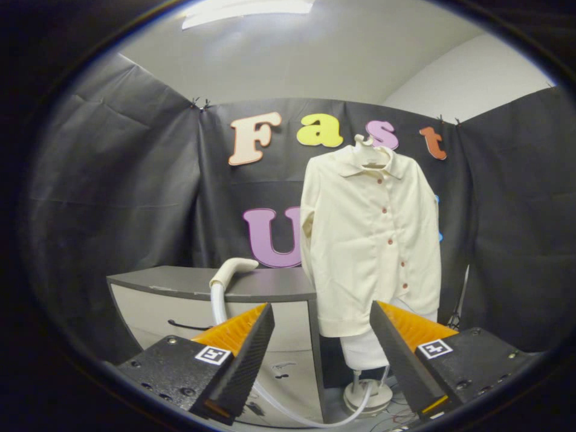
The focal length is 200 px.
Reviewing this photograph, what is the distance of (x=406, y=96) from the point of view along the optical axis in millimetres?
1597

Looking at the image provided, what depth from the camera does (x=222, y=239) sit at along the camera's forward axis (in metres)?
0.90

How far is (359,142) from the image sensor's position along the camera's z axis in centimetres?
60.8

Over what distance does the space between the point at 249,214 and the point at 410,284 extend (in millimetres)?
756

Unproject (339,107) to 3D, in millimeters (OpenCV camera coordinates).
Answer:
(285, -774, 1026)

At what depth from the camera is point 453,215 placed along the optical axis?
88.7cm

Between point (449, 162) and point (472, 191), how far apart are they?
28.3 centimetres

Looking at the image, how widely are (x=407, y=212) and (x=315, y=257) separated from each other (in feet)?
1.14

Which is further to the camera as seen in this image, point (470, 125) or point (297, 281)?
point (470, 125)

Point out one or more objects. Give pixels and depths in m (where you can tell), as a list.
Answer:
- hanger (368, 149)
- steamer hose (220, 288): 0.358 m
- shirt (369, 240): 0.538 m

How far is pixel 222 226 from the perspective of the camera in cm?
91.1

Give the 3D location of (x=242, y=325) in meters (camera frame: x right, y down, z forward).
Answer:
(-0.034, 0.080, 0.109)

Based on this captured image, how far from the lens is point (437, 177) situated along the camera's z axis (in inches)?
37.07

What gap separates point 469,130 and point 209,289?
1.81 metres

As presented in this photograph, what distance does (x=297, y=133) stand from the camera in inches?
38.24

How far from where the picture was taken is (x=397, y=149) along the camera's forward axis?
980 mm

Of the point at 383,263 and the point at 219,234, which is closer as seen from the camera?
the point at 383,263

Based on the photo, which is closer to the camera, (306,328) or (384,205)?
(306,328)
